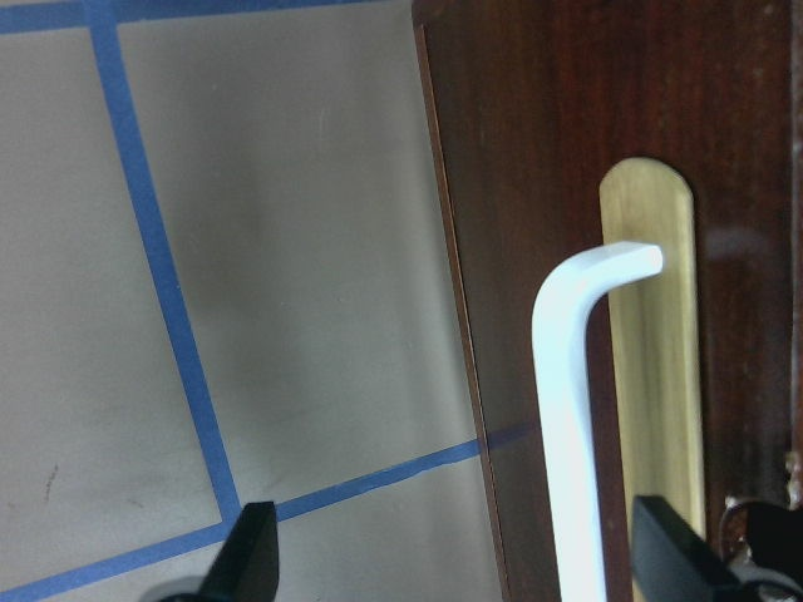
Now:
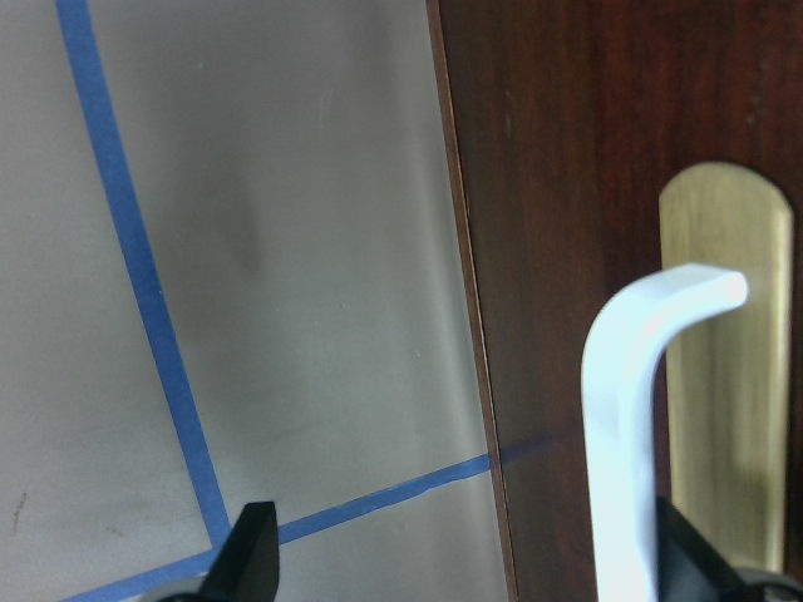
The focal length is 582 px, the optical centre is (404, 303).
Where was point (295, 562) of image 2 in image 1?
[298, 537]
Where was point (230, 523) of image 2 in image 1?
[238, 501]
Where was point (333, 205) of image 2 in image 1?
[331, 208]
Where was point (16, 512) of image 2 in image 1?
[49, 483]
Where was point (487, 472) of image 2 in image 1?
[477, 456]
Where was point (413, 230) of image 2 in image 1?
[404, 231]
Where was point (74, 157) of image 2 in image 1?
[104, 167]
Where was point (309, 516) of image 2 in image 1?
[311, 493]
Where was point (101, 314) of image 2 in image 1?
[125, 305]
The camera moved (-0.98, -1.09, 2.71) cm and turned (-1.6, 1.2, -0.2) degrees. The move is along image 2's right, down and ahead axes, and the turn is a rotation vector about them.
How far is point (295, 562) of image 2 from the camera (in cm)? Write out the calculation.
In image 1: (298, 537)
Lens distortion: small
Corrected for the turn = (298, 537) rotated by (1.6, -1.2, 0.2) degrees = (286, 519)
Disparity in y = 519 - 562 = -43 px
Pixels from centre = 519 - 303 = 216 px
Depth = (focal length * move down - pixels from centre * move ahead) / disparity = (582 * (-1.09) - 216 * 2.71) / (-43) = (-634.38 - 585.36) / (-43) = -1219.74 / (-43) = 28.4 cm
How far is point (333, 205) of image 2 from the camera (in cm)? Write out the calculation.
In image 1: (331, 208)
Lens distortion: small
Corrected for the turn = (331, 208) rotated by (1.6, -1.2, 0.2) degrees = (319, 191)
Disparity in x = 319 - 333 = -14 px
Pixels from centre = 319 - 404 = -85 px
Depth = (focal length * move right - pixels from centre * move ahead) / disparity = (582 * (-0.98) - (-85) * 2.71) / (-14) = (-570.36 - (-230.35)) / (-14) = -340.01 / (-14) = 24.3 cm
